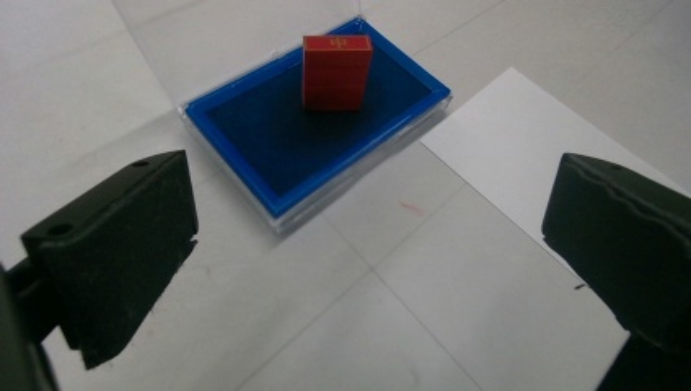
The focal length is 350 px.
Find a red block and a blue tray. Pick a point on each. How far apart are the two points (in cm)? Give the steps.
Red block: pixel (338, 72), depth ≈ 18.0 cm
Blue tray: pixel (245, 153), depth ≈ 18.1 cm
Difference across the image ≈ 6.3 cm
Depth difference = 18.1 - 18.0 = 0.1 cm
Total distance = √(difference across the image² + depth difference²) = √(6.3² + 0.1²) = 6.3 cm
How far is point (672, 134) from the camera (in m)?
0.239
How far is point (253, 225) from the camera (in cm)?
17.9
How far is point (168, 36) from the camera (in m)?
0.234
